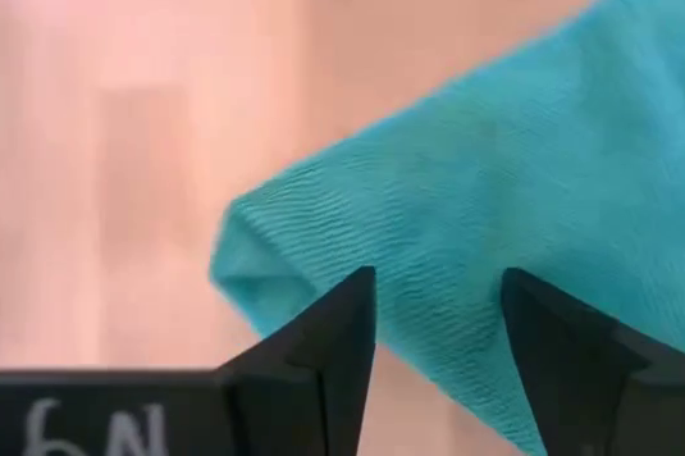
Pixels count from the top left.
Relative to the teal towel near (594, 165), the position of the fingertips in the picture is lower.
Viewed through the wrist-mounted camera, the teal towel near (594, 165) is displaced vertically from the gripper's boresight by 0.032 m up.
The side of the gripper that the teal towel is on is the right.
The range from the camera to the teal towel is 0.110 m.
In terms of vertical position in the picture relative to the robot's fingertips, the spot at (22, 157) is further up.
